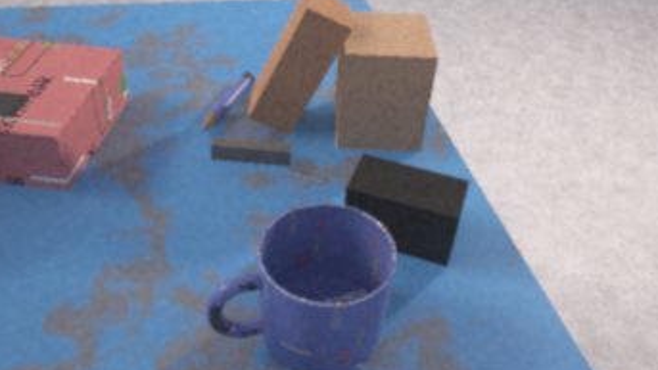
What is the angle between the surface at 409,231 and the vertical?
0°

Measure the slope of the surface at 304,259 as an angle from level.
88°

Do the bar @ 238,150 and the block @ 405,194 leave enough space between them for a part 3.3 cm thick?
Yes

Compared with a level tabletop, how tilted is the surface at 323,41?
90°

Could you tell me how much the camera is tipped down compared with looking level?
41°

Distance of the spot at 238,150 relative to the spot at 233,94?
8.6 cm

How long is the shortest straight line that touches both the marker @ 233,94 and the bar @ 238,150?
2.4 cm

